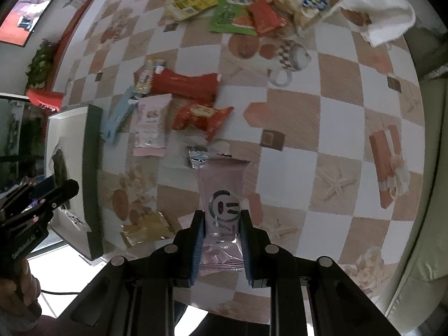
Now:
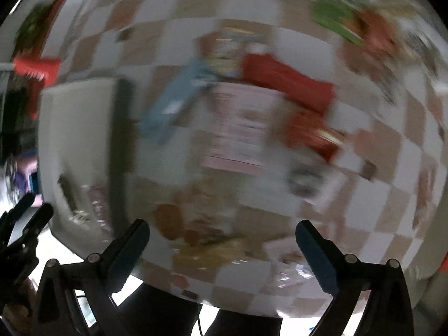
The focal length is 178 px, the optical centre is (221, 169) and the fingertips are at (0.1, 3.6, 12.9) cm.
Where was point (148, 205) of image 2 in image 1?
[109, 191]
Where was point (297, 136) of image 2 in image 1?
[181, 120]
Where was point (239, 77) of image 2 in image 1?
[149, 92]
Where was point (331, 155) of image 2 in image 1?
[211, 130]
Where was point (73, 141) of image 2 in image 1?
[67, 151]
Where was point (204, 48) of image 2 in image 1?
[135, 79]
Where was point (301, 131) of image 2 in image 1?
[182, 115]
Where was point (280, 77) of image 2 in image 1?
[169, 83]
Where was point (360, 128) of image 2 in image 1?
[253, 102]
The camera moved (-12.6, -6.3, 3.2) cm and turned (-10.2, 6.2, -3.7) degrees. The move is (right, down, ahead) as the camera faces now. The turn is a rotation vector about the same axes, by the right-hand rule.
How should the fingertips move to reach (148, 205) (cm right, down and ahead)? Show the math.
Same point in image 1: (109, 191)
Lens distortion: too large to triangulate
Depth ≈ 20.0 cm
Right of the camera ≈ -8.9 cm
Down from the camera ≈ 4.3 cm
From the fingertips = (right, down, depth) − fingertips = (-8.9, 4.3, 20.0) − (0.1, 3.6, 12.9) = (-9.0, 0.7, 7.1) cm
Is that point where the fingertips would close? no
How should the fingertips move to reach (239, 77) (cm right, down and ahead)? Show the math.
Same point in image 1: (149, 92)
Lens distortion: too large to triangulate
Depth ≈ 15.2 cm
Right of the camera ≈ 1.7 cm
Down from the camera ≈ -8.8 cm
From the fingertips = (right, down, depth) − fingertips = (1.7, -8.8, 15.2) − (0.1, 3.6, 12.9) = (1.6, -12.4, 2.3) cm
Is that point where the fingertips would close? no
